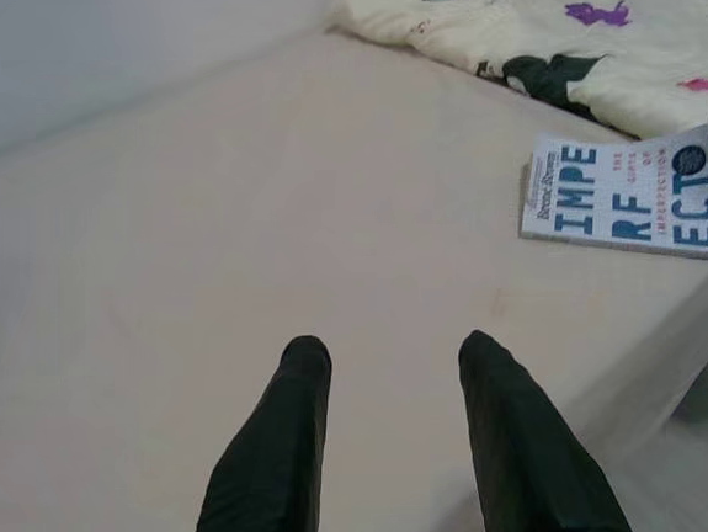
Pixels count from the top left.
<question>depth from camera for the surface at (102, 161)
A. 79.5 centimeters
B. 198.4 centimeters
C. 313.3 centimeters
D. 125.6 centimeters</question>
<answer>A.</answer>
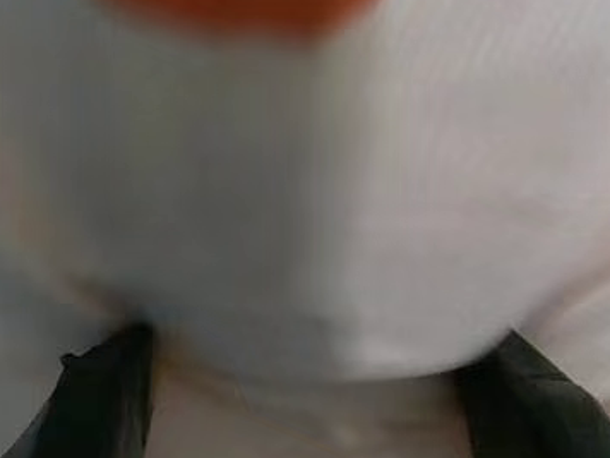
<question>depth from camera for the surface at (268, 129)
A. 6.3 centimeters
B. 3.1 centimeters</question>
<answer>A.</answer>
